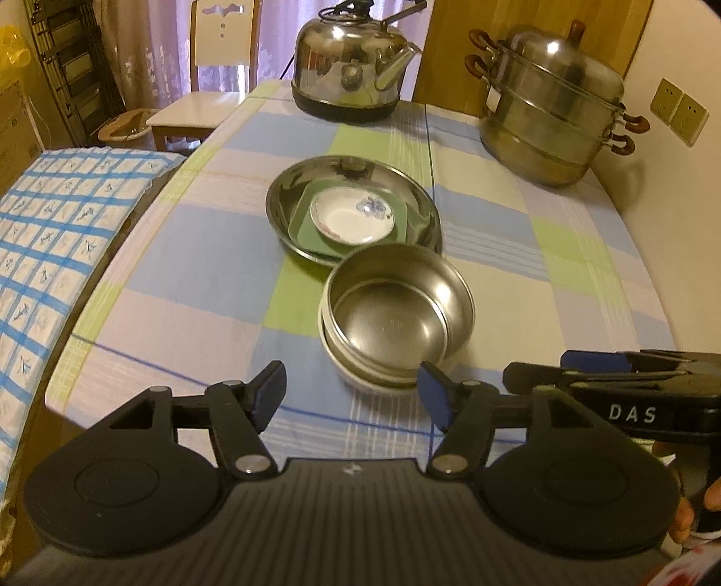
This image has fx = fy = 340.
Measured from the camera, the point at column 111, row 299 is 308 millimeters away.
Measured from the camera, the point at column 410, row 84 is 699 millimeters away.
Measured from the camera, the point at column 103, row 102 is 1480 millimeters away.
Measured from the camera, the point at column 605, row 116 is 411 millimeters away.
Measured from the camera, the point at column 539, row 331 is 358 millimeters away.
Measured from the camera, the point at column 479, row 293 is 382 millimeters away.
